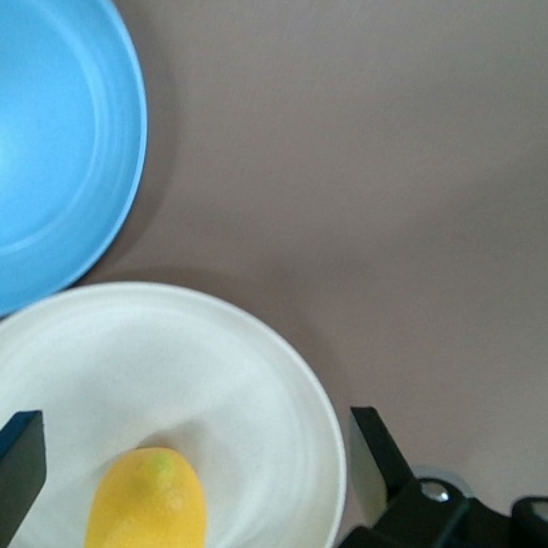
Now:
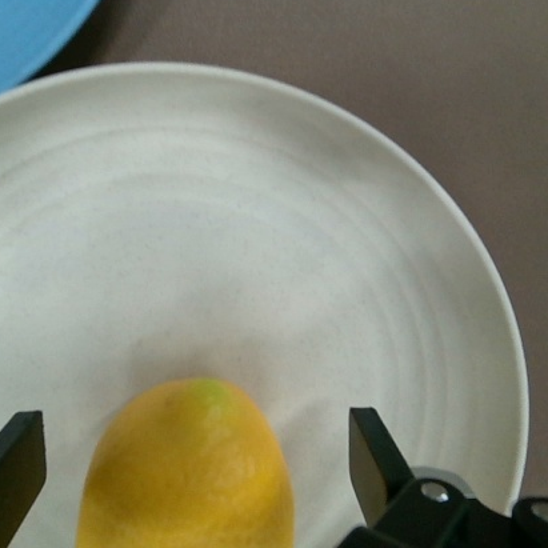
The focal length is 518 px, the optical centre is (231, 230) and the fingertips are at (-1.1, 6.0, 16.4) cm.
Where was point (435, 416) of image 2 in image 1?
[299, 472]
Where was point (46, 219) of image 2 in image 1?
[70, 349]
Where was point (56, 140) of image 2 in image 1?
[76, 309]
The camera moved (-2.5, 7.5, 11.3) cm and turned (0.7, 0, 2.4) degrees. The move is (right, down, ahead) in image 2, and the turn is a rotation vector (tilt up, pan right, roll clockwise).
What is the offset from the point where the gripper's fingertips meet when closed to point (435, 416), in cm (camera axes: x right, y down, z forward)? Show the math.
In image 1: (299, 472)
Lens distortion: small
With the camera's turn undone = (299, 472) rotated by (-0.7, 0, -2.4) degrees = (310, 477)
Disparity in x = 310 - 435 = -125 px
Pixels from centre = 310 - 231 = 79 px
Depth = (focal length · move right - pixels from centre · move ahead) / disparity = (518 · (-2.5) - 79 · 11.3) / (-125) = (-1295 - 892.7) / (-125) = -2187.7 / (-125) = 17.5 cm
Right of the camera ≈ 7.0 cm
Down from the camera ≈ 6.4 cm
Offset = (right, down, depth) - fingertips = (7.0, 6.4, 17.5) - (-1.1, 6.0, 16.4) = (8.1, 0.4, 1.1) cm
Would closing now pinch that exact spot? no
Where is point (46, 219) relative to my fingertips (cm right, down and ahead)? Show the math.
In image 1: (70, 349)
Lens distortion: small
With the camera's turn undone = (70, 349) rotated by (-0.7, 0, -2.4) degrees = (75, 362)
Disparity in y = 362 - 219 = 143 px
Pixels from centre = 362 - 230 = 132 px
Depth = (focal length · move down - pixels from centre · move ahead) / disparity = (518 · 7.5 - 132 · 11.3) / 143 = (3885 - 1491.6) / 143 = 2393.4 / 143 = 16.7 cm
Right of the camera = (x - centre x) · depth / focal length = (46 - 231) · 16.7 / 518 = -6.0 cm
Down from the camera = (y - centre y) · depth / focal length = (219 - 230) · 16.7 / 518 = -0.4 cm
Offset = (right, down, depth) - fingertips = (-6.0, -0.4, 16.7) - (-1.1, 6.0, 16.4) = (-4.9, -6.4, 0.3) cm
Would closing now pinch that exact spot? no
